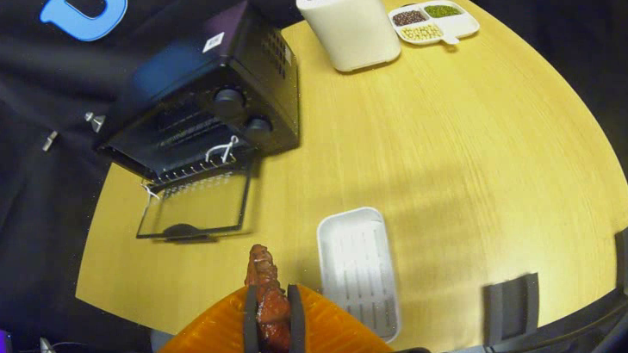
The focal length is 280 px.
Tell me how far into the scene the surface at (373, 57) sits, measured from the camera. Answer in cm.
39.8 cm
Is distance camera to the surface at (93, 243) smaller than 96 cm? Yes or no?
yes
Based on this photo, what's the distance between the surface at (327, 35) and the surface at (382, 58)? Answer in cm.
9.5 cm
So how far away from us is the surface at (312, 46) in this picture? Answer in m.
0.549 m
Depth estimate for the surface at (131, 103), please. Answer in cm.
36.8 cm
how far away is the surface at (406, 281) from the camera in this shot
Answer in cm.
26.3 cm
